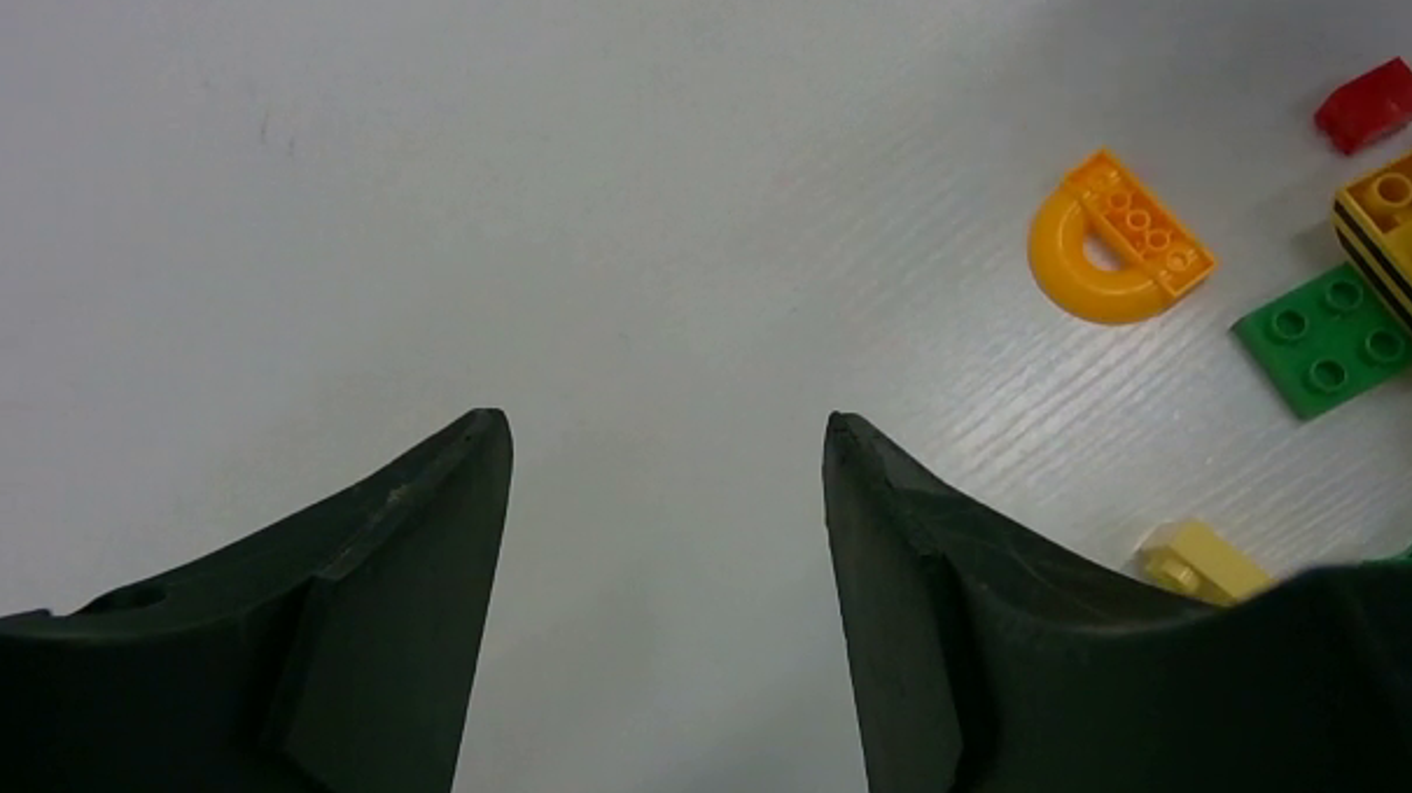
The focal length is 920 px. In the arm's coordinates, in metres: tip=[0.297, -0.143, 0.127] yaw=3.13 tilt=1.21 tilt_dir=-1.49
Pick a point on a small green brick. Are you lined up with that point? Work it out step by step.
Small green brick: pixel (1326, 341)
Where the gripper would land if lowered straight down: (782, 517)
Error right in the image: about 0.151 m
Error up in the image: about 0.041 m
Image right, in the arm's axes = (cos(yaw), sin(yaw)) = (cos(3.13), sin(3.13)) = (-1.000, 0.012)
Image up, in the arm's axes = (-sin(yaw), cos(yaw)) = (-0.012, -1.000)
Move = error right * image right + error up * image up = 0.151 * (-1.000, 0.012) + 0.041 * (-0.012, -1.000) = (-0.151, -0.039) m
Target = tip + move = (0.297, -0.143) + (-0.151, -0.039) = (0.146, -0.182) m
Distance to move = sqrt((-0.151)^2 + (-0.039)^2) = 0.156 m
Lined up (within 0.02 m)? 0.156 >= 0.02, so no
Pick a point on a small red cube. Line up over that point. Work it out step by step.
Small red cube: pixel (1368, 108)
Where the gripper would land if lowered straight down: (782, 517)
Error right in the image: about 0.171 m
Error up in the image: about 0.105 m
Image right, in the arm's axes = (cos(yaw), sin(yaw)) = (cos(3.13), sin(3.13)) = (-1.000, 0.012)
Image up, in the arm's axes = (-sin(yaw), cos(yaw)) = (-0.012, -1.000)
Move = error right * image right + error up * image up = 0.171 * (-1.000, 0.012) + 0.105 * (-0.012, -1.000) = (-0.172, -0.103) m
Target = tip + move = (0.297, -0.143) + (-0.172, -0.103) = (0.125, -0.246) m
Distance to move = sqrt((-0.172)^2 + (-0.103)^2) = 0.200 m
Already lined up (within 0.02 m)? 0.200 >= 0.02, so no
